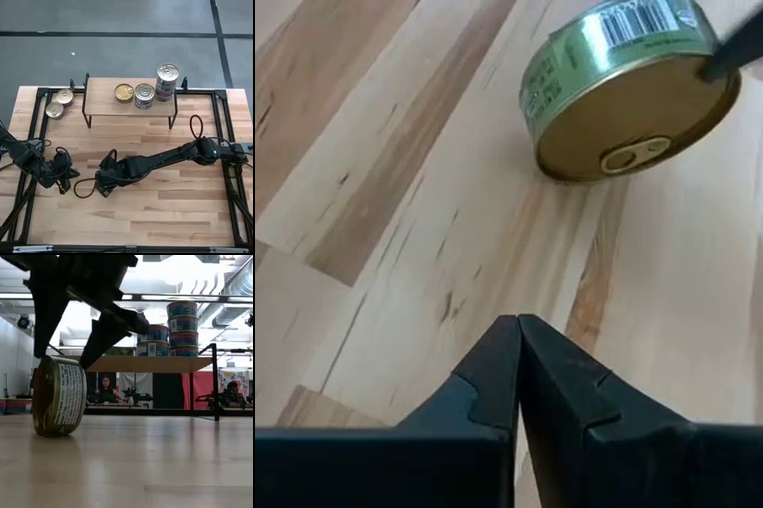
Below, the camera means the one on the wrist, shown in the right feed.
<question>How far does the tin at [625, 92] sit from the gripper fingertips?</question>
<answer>Roughly 10.9 cm.</answer>
